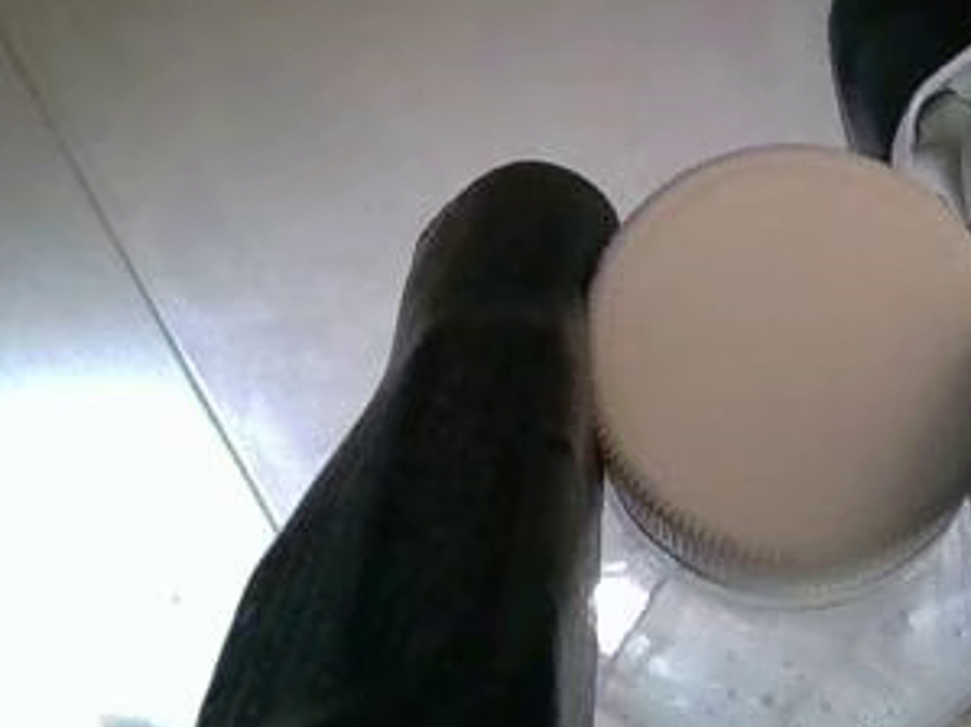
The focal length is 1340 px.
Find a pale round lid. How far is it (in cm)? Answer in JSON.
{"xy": [794, 309], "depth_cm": 8.5}
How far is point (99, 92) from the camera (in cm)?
66.0
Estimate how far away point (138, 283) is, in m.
0.684
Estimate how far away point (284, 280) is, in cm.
67.0
